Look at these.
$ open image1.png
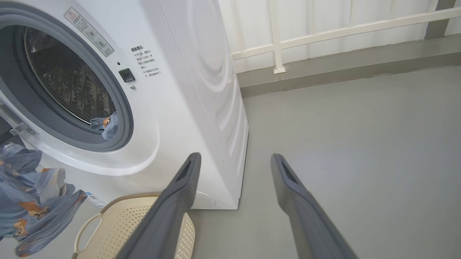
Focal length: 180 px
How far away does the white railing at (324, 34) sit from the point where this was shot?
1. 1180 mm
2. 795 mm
2. 795 mm
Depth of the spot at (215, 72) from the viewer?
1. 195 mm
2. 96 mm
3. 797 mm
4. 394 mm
4. 394 mm
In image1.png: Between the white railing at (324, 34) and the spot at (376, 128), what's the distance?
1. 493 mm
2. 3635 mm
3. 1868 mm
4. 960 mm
1. 493 mm
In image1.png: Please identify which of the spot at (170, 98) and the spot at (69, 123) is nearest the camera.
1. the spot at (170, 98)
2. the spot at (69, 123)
1. the spot at (170, 98)
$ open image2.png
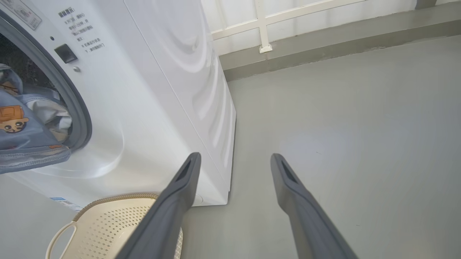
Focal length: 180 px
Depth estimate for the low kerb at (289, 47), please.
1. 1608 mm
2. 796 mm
2. 796 mm
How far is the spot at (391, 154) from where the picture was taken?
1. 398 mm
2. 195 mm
1. 398 mm
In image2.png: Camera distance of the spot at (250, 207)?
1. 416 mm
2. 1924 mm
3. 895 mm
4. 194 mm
1. 416 mm
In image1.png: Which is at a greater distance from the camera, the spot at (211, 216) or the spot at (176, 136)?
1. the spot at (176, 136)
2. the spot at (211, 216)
2. the spot at (211, 216)
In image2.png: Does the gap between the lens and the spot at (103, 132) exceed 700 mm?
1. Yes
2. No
2. No
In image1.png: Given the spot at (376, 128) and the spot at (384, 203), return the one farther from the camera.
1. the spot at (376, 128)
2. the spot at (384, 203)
1. the spot at (376, 128)
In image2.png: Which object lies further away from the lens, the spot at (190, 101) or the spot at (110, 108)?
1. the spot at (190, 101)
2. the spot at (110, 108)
1. the spot at (190, 101)
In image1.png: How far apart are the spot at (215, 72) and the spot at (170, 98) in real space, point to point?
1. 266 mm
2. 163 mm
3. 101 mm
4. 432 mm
2. 163 mm
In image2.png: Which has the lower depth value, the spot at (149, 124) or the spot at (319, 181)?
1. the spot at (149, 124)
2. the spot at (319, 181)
1. the spot at (149, 124)
